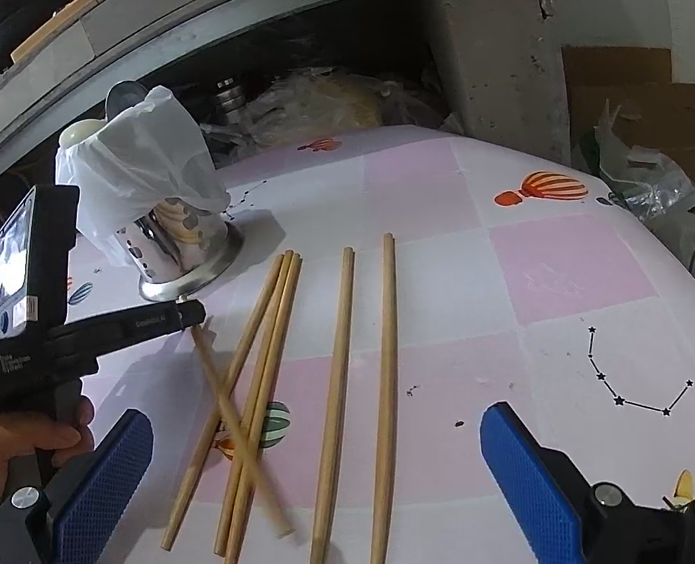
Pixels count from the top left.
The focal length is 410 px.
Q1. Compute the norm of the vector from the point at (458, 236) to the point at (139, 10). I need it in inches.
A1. About 15 inches

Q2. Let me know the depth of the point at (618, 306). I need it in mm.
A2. About 204 millimetres

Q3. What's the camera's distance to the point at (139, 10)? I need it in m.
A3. About 0.32 metres

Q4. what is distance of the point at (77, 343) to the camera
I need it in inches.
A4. About 6 inches

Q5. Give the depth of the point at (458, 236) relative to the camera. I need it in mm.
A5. About 295 millimetres

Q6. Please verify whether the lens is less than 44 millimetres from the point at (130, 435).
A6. No

